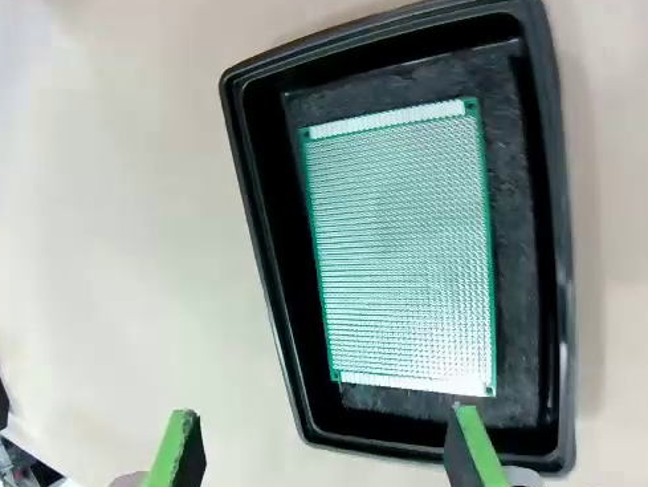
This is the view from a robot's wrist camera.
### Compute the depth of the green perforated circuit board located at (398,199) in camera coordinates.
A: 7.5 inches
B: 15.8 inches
A

